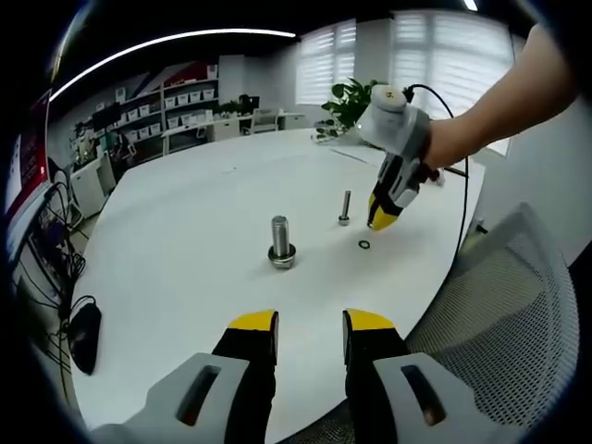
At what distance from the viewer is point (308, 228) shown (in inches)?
12.71

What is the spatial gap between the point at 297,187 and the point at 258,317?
0.389m

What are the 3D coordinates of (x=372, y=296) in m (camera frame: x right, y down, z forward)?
(0.079, 0.086, 0.217)

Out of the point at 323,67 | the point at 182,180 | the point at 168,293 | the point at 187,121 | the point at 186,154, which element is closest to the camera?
the point at 168,293

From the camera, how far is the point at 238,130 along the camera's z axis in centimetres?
260.6

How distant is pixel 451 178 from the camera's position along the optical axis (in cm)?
63.9

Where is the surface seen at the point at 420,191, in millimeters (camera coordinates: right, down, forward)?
(323, -98, 487)

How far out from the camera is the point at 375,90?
0.160 metres

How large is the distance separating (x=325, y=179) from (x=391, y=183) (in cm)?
25.1

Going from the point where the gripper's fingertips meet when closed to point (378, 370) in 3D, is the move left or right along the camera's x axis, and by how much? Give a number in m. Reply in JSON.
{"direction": "right", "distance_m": 0.028}

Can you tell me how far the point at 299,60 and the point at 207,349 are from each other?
15.989 feet

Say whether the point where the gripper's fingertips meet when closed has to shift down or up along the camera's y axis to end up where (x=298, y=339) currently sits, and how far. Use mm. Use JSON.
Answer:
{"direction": "down", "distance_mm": 64}

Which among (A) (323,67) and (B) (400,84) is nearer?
(B) (400,84)

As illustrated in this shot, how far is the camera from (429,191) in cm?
49.0

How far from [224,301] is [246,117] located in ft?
10.247

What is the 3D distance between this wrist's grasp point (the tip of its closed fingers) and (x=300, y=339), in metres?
0.080

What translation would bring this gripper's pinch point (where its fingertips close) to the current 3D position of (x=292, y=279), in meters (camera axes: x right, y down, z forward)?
(-0.015, 0.017, 0.113)

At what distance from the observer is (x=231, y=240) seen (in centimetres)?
29.3

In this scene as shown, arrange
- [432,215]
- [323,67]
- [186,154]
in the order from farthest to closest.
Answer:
1. [323,67]
2. [186,154]
3. [432,215]

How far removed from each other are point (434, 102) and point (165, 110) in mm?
5609

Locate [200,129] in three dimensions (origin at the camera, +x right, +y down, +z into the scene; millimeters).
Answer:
(-2485, -2240, 3674)

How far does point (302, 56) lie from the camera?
312.7 cm

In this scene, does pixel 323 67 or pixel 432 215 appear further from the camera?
pixel 323 67

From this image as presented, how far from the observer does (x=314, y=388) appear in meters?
0.130

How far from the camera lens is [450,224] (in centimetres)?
35.4

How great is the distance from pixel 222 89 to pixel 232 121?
8.833ft

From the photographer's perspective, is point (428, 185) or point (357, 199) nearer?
point (357, 199)
